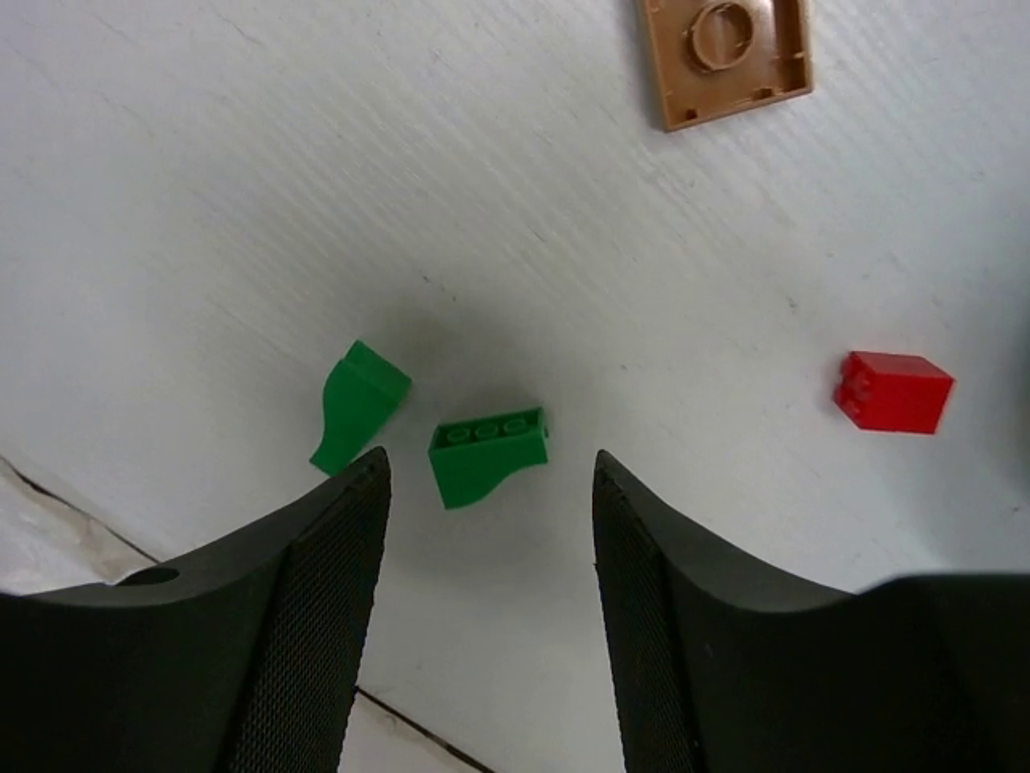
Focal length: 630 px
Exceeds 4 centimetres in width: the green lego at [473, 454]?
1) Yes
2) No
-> 2
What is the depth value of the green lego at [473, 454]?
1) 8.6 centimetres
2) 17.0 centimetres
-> 2
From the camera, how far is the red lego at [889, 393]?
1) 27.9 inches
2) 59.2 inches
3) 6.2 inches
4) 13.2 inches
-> 3
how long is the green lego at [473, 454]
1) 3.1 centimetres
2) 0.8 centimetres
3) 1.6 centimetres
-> 1
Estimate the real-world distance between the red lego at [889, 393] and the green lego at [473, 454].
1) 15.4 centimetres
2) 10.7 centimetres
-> 2
